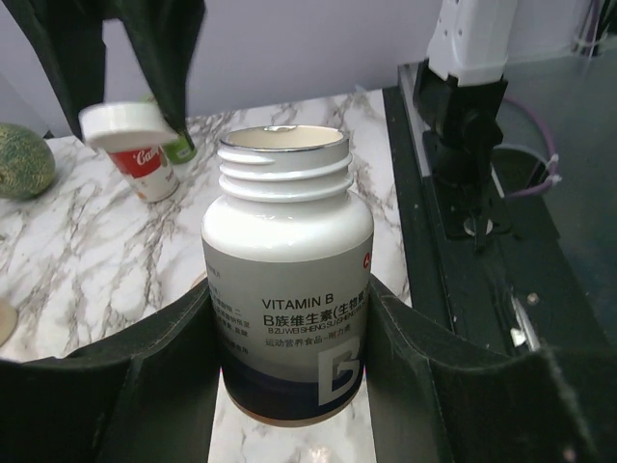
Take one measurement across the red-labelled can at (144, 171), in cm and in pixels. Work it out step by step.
Physical span ≈ 6.0 cm
Endpoints: (128, 181), (166, 159)
Span in the image = √((166 − 128)² + (181 − 159)²) = 44 px
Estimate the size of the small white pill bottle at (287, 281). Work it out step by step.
Physical span ≈ 8.9 cm
Endpoints: (287, 126), (287, 425)
Span in the image = 425 − 126 = 299 px
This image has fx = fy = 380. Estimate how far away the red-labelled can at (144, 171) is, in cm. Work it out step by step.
Depth = focal length × physical span ÷ span in the image = 380 × 6.0 ÷ 44 = 51.8 cm
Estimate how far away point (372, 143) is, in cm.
56.2
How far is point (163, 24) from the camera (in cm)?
15.8
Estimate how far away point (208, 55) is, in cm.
66.6
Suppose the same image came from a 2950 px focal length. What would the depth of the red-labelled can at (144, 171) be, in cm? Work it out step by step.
Depth = focal length × physical span ÷ span in the image = 2950 × 6.0 ÷ 44 = 402.3 cm
